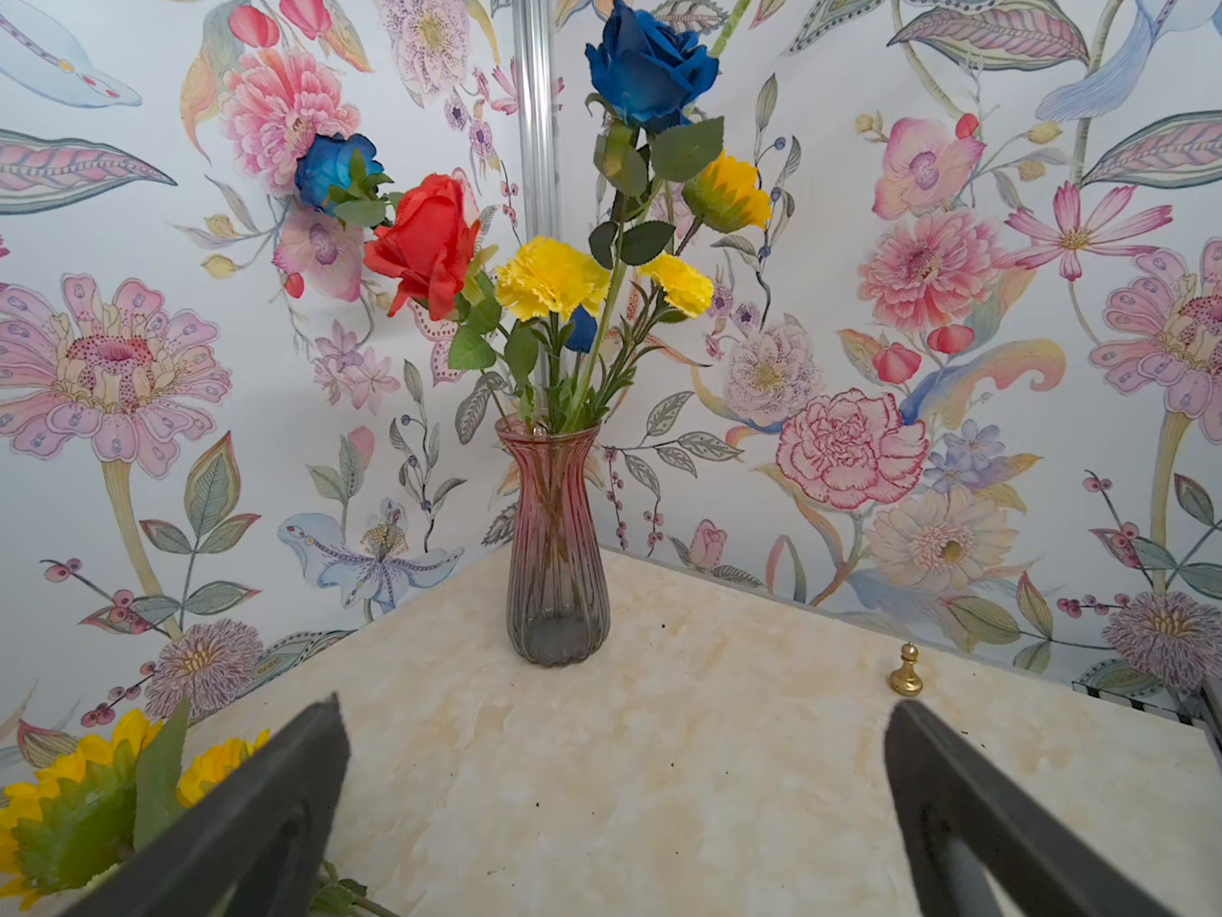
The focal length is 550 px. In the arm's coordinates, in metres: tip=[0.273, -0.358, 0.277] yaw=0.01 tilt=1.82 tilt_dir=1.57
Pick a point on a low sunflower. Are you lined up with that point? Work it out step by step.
Low sunflower: pixel (63, 822)
Where the gripper would land if it went straight down: below the picture
Offset right in the picture ≈ -0.291 m
Offset up in the picture ≈ 0.155 m
Picture right, in the arm's axes = (cos(yaw), sin(yaw)) = (cos(0.01), sin(0.01)) = (1.000, 0.010)
Picture up, in the arm's axes = (-sin(yaw), cos(yaw)) = (-0.010, 1.000)
Move = offset right × picture right + offset up × picture up = -0.291 × (1.000, 0.010) + 0.155 × (-0.010, 1.000) = (-0.293, 0.152) m
Goal = tip + move = (0.273, -0.358) + (-0.293, 0.152) = (-0.020, -0.206) m
Length of the move = √((-0.293)² + 0.152²) = 0.330 m
Lined up (within 0.02 m)? 0.330 ≥ 0.02, so no
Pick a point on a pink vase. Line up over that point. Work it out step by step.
Pink vase: pixel (556, 563)
Where the gripper would land if it went straight down: below the picture
Offset right in the picture ≈ -0.059 m
Offset up in the picture ≈ 0.385 m
Picture right, in the arm's axes = (cos(yaw), sin(yaw)) = (cos(0.01), sin(0.01)) = (1.000, 0.010)
Picture up, in the arm's axes = (-sin(yaw), cos(yaw)) = (-0.010, 1.000)
Move = offset right × picture right + offset up × picture up = -0.059 × (1.000, 0.010) + 0.385 × (-0.010, 1.000) = (-0.063, 0.384) m
Goal = tip + move = (0.273, -0.358) + (-0.063, 0.384) = (0.210, 0.026) m
Length of the move = √((-0.063)² + 0.384²) = 0.389 m
Lined up before the move (within 0.02 m)? 0.389 ≥ 0.02, so no
